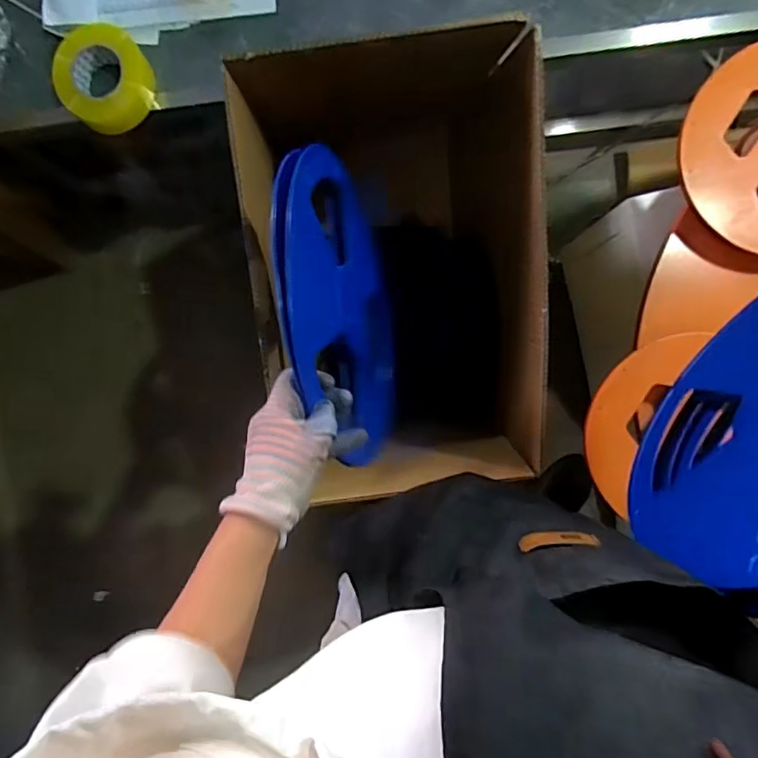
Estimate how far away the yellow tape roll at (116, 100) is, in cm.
80.8
